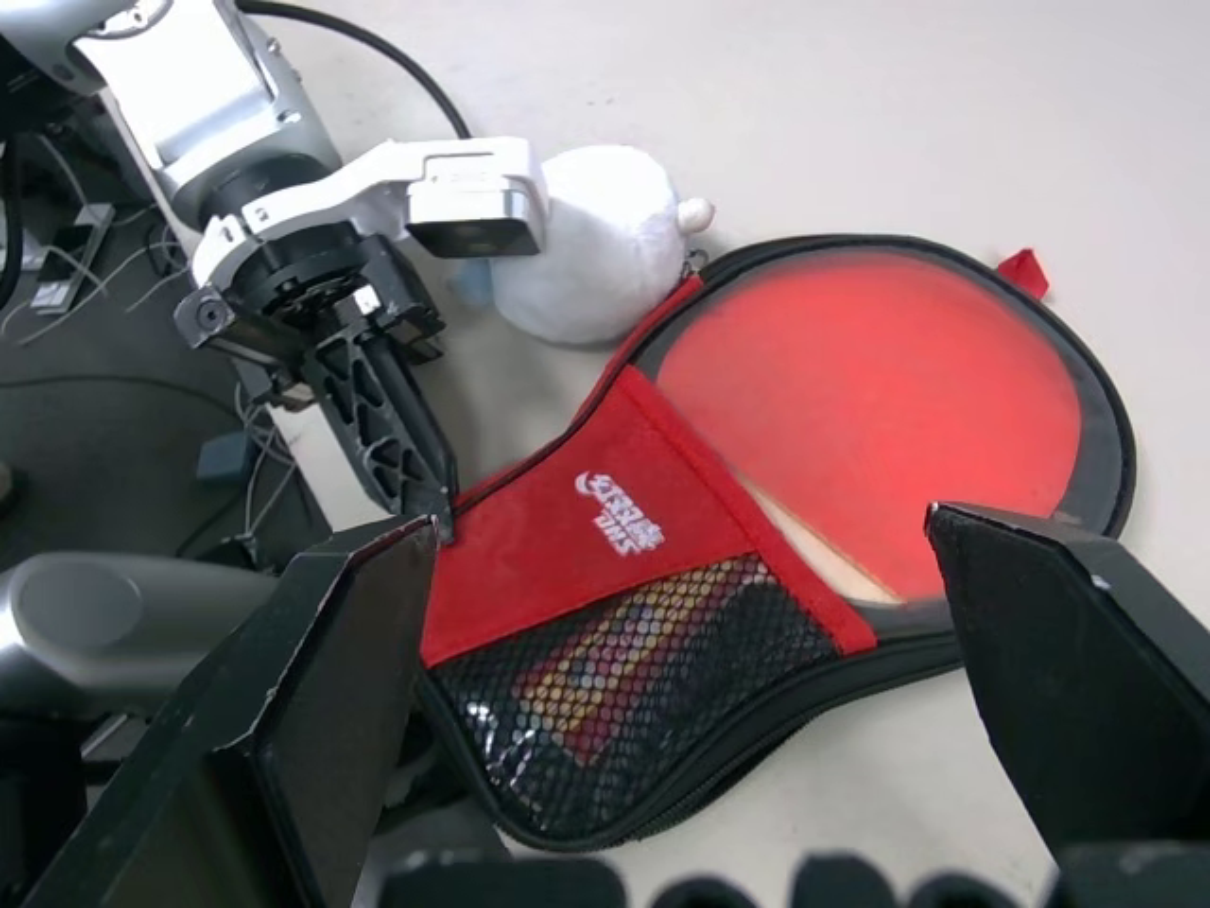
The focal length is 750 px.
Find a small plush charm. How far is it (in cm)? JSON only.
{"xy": [619, 227], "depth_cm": 27.4}
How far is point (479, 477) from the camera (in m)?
0.28
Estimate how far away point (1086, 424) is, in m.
0.27
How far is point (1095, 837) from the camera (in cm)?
6.9
